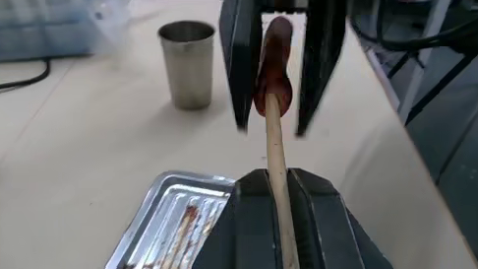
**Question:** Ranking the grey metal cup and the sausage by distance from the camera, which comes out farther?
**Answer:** the grey metal cup

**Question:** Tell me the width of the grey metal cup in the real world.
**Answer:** 51 mm

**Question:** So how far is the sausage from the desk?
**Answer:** 310 mm

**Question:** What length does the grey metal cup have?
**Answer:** 98 mm

